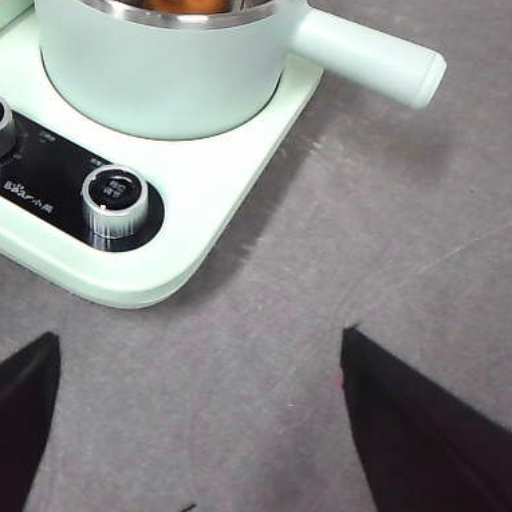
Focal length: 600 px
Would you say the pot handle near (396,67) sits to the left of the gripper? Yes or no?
no
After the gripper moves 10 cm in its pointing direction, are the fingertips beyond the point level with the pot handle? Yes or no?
no
